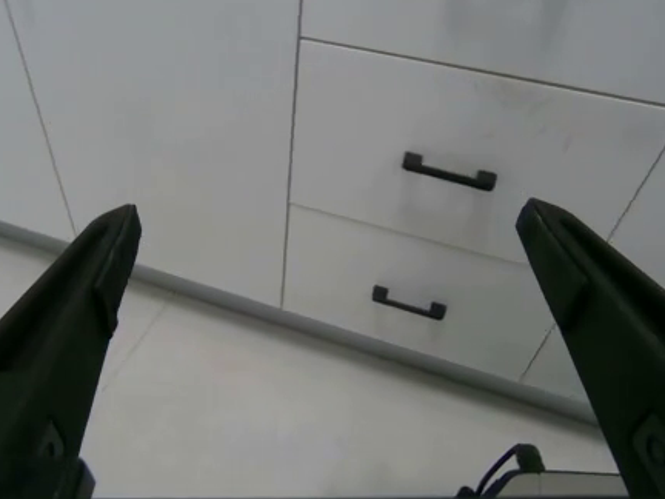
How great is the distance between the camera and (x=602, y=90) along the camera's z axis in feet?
1.585

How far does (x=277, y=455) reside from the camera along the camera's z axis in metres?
0.734

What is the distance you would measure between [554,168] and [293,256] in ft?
1.151

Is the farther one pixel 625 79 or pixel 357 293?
pixel 357 293

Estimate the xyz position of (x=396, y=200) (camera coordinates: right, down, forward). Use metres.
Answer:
(0.076, -0.058, 0.617)

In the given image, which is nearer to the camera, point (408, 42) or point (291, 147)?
point (408, 42)

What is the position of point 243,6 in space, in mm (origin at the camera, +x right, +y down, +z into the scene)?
(-93, -256, 530)

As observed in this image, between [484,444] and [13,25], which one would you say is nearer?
[13,25]

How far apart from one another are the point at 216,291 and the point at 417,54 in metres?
0.548

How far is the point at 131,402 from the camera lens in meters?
0.764

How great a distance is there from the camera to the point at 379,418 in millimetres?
791

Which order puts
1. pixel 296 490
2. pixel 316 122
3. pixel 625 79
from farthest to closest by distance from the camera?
pixel 296 490 → pixel 316 122 → pixel 625 79

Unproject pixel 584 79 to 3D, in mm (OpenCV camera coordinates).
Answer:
(230, -156, 482)

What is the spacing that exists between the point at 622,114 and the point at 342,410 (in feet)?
1.796

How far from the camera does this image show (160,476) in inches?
27.17

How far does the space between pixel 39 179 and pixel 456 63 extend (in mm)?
666

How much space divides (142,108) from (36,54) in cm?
16.4

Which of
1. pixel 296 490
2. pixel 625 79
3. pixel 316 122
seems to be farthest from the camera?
pixel 296 490

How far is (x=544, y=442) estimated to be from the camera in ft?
2.596

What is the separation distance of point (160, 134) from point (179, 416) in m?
0.418

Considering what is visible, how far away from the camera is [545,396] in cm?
82.0

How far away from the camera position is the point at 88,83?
65.0cm

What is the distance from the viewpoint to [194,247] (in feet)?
2.540
